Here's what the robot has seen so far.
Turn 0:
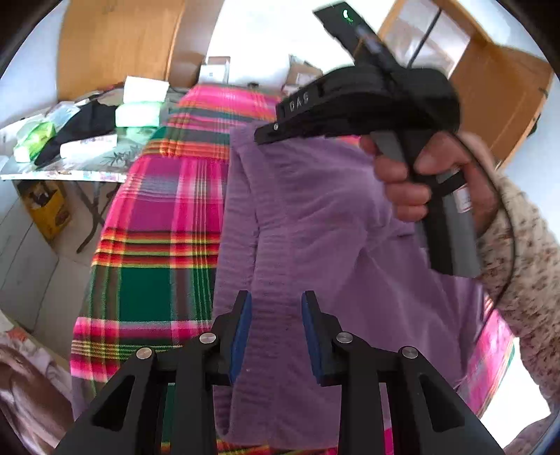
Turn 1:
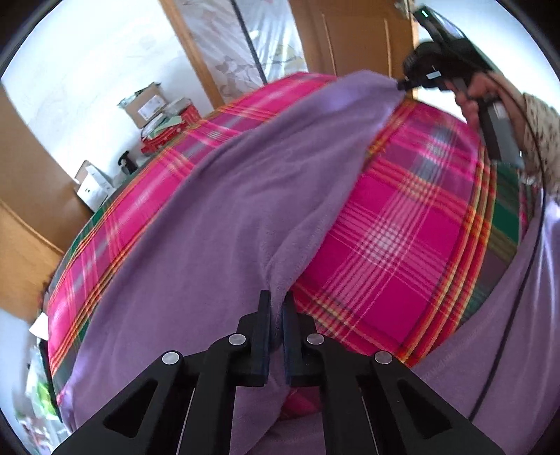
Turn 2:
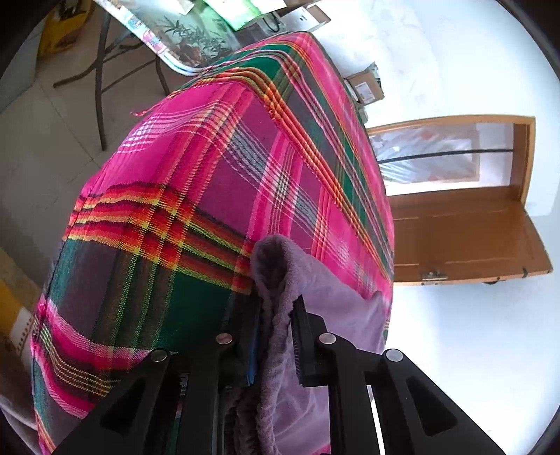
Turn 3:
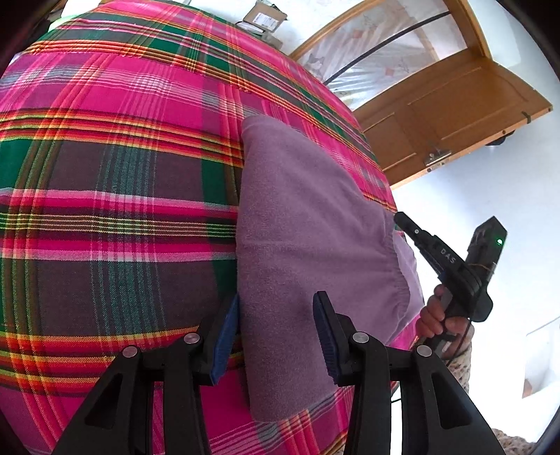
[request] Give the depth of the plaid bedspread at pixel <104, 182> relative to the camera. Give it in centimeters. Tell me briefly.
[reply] 9.1cm or so.
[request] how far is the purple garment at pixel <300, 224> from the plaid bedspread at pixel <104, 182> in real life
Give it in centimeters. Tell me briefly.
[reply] About 12.4cm apart.
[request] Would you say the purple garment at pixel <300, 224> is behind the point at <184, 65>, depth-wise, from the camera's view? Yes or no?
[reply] no
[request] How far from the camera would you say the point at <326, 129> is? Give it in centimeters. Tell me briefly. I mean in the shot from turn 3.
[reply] 34.0cm or so.
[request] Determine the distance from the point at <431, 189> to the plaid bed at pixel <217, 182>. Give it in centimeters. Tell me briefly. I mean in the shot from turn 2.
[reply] ~225.6cm
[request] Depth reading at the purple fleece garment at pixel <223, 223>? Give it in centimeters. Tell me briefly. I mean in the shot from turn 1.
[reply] Around 18.3cm.
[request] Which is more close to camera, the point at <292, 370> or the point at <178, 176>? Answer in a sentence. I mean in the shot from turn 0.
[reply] It's the point at <292, 370>.
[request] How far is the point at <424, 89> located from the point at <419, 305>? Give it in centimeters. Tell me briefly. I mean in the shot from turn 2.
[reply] Approximately 151.4cm.
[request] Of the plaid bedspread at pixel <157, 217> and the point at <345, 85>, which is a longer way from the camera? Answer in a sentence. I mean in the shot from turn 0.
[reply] The plaid bedspread at pixel <157, 217> is more distant.
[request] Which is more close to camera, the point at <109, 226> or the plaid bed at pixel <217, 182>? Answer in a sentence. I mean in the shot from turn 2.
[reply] The point at <109, 226> is closer to the camera.
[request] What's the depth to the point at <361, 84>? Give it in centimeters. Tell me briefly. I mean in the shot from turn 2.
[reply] Approximately 93.5cm.
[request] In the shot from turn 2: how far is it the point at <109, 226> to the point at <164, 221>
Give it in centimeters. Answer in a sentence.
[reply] It's about 2.5cm.
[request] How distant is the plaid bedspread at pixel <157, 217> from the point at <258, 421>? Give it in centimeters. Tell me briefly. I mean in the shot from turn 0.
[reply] Estimated: 16.0cm.
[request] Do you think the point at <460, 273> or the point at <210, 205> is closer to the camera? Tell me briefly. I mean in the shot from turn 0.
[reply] The point at <460, 273>.
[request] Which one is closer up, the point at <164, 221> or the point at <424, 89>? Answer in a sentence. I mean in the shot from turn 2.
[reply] I'd say the point at <164, 221>.
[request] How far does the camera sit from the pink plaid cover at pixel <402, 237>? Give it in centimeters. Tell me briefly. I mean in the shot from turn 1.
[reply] Depth: 14.5cm.
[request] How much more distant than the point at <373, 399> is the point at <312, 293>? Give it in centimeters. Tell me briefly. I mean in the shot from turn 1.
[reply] 9.0cm, approximately.
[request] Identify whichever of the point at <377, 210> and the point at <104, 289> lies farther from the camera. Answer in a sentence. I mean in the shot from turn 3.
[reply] The point at <377, 210> is further.
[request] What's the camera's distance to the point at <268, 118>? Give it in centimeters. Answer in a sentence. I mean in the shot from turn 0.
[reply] That's 33.5cm.
